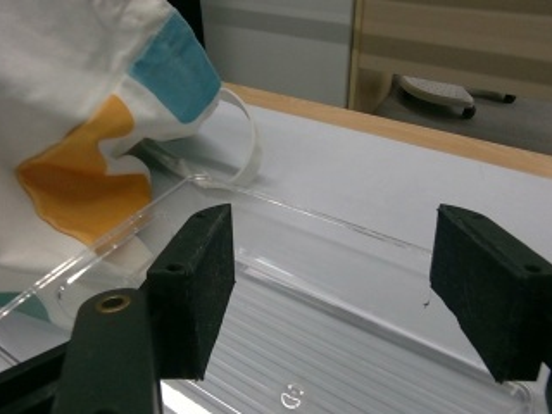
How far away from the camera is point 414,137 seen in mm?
502

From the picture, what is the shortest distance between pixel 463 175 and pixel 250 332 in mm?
288

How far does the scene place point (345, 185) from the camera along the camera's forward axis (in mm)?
390

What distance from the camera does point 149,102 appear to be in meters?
0.28

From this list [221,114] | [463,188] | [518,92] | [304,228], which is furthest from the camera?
[518,92]

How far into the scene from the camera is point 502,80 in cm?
125.2

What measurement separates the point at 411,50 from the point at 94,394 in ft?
5.07

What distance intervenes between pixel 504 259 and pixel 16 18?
292mm

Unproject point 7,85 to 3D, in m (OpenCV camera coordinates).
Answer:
(-0.155, -0.071, 0.227)

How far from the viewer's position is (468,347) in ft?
0.80

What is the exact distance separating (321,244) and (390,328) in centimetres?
9.4

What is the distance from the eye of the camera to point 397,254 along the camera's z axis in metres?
0.31

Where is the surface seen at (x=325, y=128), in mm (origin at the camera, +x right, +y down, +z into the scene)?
(66, -103, 490)

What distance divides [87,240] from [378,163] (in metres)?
0.30

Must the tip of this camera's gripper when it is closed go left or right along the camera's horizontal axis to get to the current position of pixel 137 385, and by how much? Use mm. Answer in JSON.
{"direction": "left", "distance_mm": 35}

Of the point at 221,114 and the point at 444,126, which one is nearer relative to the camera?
the point at 221,114

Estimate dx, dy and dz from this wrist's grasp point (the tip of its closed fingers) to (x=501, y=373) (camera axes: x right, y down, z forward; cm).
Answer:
(2.9, 2.7, -4.0)

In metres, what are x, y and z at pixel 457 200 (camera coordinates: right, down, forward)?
(0.183, -0.006, 0.364)

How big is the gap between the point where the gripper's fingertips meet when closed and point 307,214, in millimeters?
244

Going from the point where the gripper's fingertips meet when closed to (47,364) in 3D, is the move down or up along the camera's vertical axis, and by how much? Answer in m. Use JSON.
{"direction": "down", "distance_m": 0.020}

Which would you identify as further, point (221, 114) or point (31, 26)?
point (221, 114)

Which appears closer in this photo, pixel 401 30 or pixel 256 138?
pixel 256 138

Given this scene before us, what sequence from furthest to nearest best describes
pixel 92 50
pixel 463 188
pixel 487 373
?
pixel 463 188, pixel 92 50, pixel 487 373

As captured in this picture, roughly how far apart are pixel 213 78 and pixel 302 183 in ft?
0.45

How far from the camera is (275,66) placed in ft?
5.46

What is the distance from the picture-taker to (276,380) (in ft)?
0.77

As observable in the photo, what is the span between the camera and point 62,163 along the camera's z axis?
269mm
